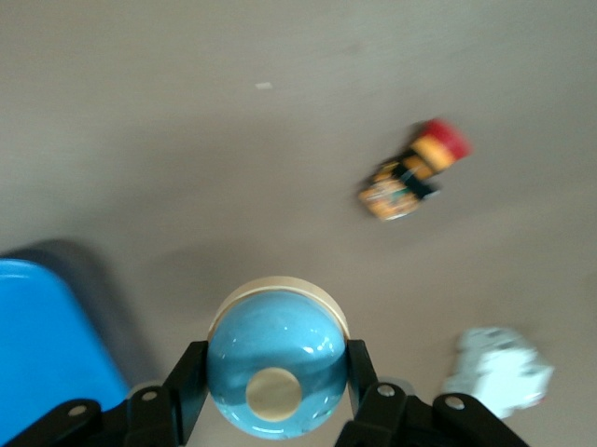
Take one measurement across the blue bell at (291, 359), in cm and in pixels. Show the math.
Real size ≈ 5.5 cm
Endpoints: (207, 358), (346, 361)
Apparent size = sqrt((346 - 207)^2 + (361 - 358)^2) = 139 px
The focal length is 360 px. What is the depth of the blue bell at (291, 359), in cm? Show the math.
Distance = focal length * real size / apparent size = 360 * 5.5 / 139 = 14.2 cm
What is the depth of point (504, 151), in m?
0.29
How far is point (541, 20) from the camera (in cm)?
26.0
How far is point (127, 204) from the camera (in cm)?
27.6
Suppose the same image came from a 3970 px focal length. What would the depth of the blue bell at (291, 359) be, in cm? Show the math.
Distance = focal length * real size / apparent size = 3970 * 5.5 / 139 = 157.1 cm
